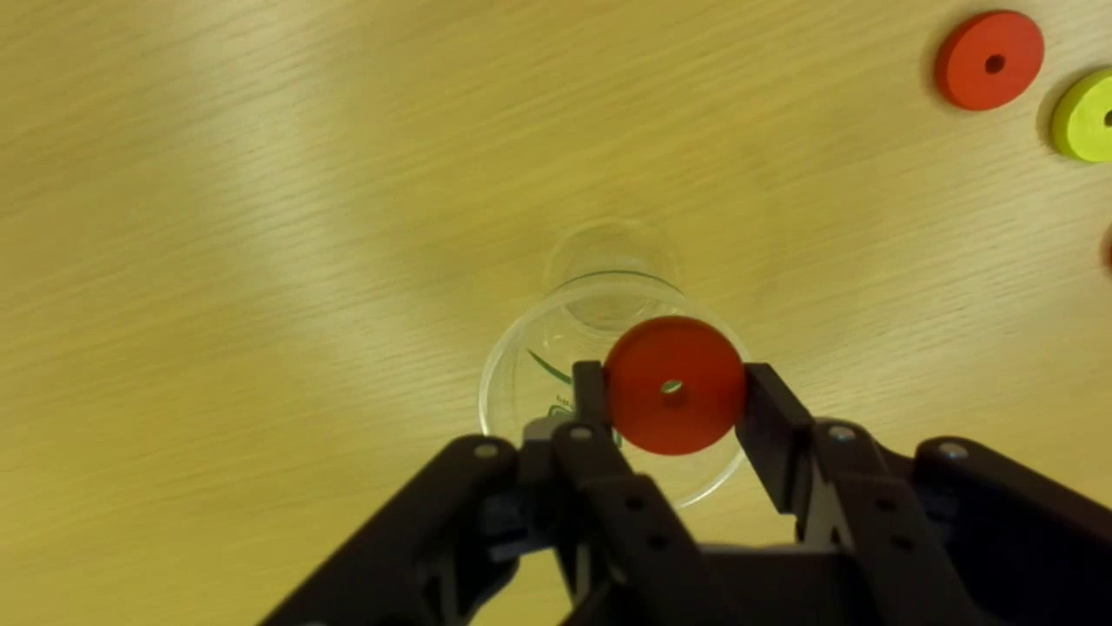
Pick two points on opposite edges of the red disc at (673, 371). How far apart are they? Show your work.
Physical span: about 3.6 cm
Opposite edges: (668, 317), (682, 455)
Span in the image = sqrt((682 - 668)^2 + (455 - 317)^2) = 139 px
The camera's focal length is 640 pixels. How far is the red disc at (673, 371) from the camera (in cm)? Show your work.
Depth = focal length * physical span / span in the image = 640 * 3.6 / 139 = 16.6 cm
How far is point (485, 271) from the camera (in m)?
0.31
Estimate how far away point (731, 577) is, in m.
0.09
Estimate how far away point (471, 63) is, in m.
0.27
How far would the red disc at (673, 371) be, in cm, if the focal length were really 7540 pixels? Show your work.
Depth = focal length * physical span / span in the image = 7540 * 3.6 / 139 = 195.3 cm
